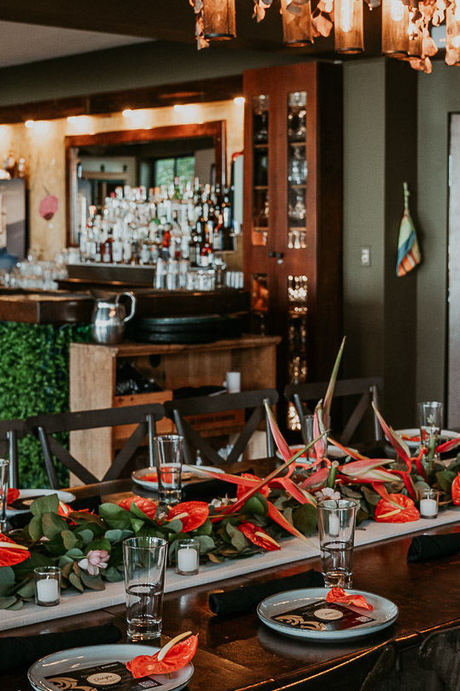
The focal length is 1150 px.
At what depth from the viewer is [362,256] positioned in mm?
7716

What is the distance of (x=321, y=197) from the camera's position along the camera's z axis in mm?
7613

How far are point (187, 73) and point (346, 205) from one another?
1.91 metres

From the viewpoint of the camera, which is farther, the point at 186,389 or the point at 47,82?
the point at 47,82

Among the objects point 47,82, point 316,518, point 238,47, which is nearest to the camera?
point 316,518

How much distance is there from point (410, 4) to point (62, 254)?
7.39m

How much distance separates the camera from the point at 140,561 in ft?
6.55

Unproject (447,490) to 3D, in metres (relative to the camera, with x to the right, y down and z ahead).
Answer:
(0.60, 0.39, 3.15)

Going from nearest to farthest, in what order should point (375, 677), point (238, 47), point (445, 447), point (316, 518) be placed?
point (375, 677) < point (316, 518) < point (445, 447) < point (238, 47)

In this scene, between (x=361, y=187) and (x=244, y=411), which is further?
(x=361, y=187)

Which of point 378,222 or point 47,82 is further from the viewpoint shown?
point 47,82

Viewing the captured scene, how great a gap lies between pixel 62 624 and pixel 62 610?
49 mm

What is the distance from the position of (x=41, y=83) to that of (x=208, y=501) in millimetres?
8105

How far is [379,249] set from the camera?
7631mm

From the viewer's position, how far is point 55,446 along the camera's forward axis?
3671 mm

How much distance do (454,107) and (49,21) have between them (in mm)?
2854

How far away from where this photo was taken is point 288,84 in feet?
25.3

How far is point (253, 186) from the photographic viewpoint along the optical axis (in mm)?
8048

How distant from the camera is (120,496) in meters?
3.18

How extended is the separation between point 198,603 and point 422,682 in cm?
169

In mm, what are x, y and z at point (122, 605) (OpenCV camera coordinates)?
(-209, 506, 2292)

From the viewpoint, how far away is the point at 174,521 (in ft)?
8.55

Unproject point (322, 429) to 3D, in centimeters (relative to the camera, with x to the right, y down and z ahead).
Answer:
(25, 22, 307)
